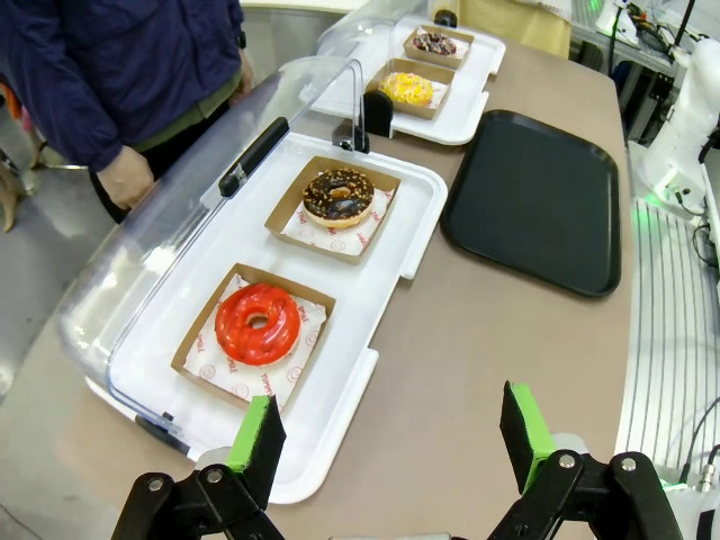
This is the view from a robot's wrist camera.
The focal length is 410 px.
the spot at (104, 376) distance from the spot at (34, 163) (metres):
2.624
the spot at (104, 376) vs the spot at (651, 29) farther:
spot at (651, 29)
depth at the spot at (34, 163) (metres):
1.912
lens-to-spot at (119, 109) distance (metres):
0.563
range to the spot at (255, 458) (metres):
0.107
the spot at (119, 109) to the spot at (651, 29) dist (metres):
2.122
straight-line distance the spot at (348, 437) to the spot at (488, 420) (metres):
0.147
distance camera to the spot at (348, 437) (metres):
0.386
